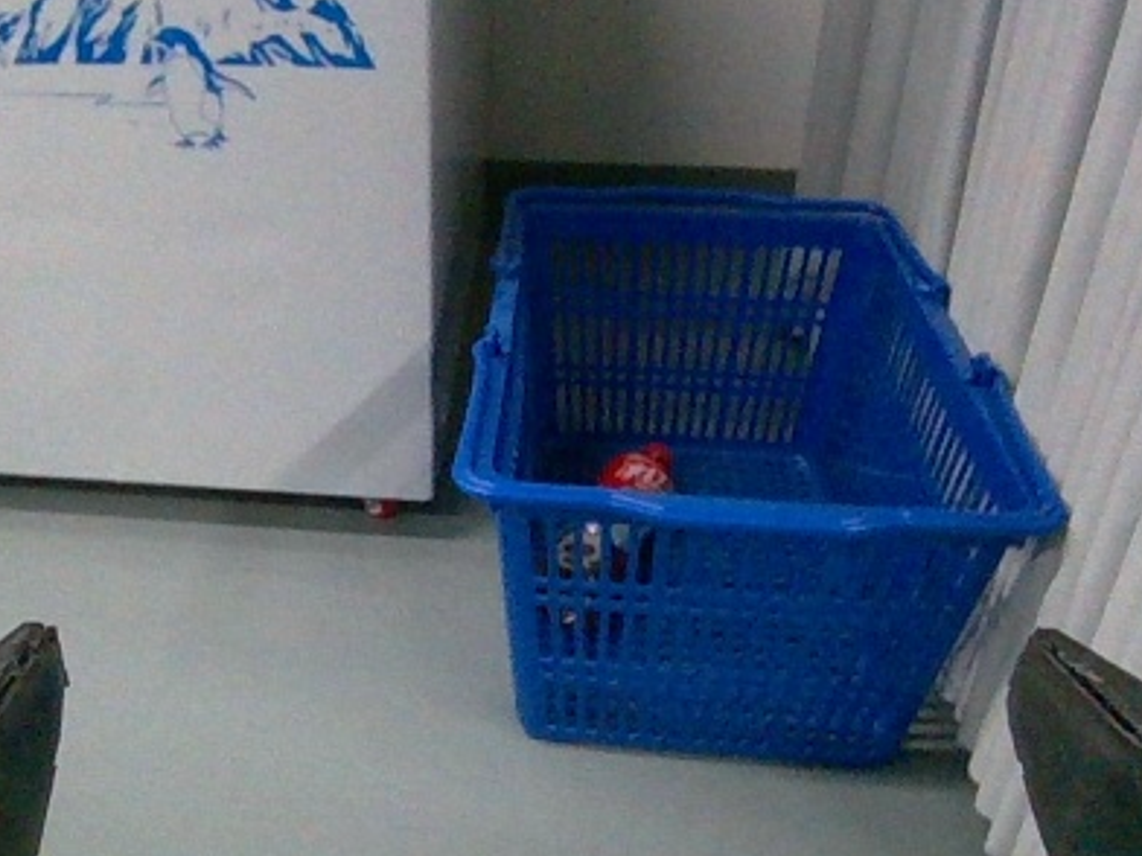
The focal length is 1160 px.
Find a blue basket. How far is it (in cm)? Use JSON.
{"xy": [753, 601], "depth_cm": 71.7}
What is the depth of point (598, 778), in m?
0.794
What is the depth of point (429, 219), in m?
0.833
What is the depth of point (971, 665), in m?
0.779
